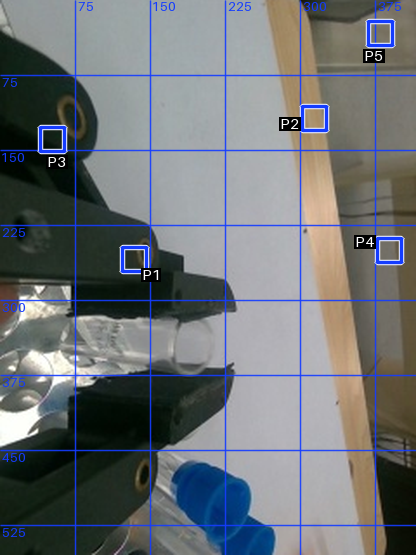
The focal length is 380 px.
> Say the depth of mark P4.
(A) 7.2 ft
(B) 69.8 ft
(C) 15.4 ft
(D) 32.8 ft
(A) 7.2 ft
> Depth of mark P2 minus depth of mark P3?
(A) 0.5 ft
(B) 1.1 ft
(B) 1.1 ft
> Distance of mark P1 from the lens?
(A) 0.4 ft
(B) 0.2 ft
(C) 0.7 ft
(B) 0.2 ft
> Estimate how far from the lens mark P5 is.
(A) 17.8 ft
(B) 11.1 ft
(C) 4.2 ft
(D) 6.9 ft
(D) 6.9 ft
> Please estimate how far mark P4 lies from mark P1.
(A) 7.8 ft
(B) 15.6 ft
(A) 7.8 ft
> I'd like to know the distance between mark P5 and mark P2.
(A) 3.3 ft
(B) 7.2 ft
(B) 7.2 ft
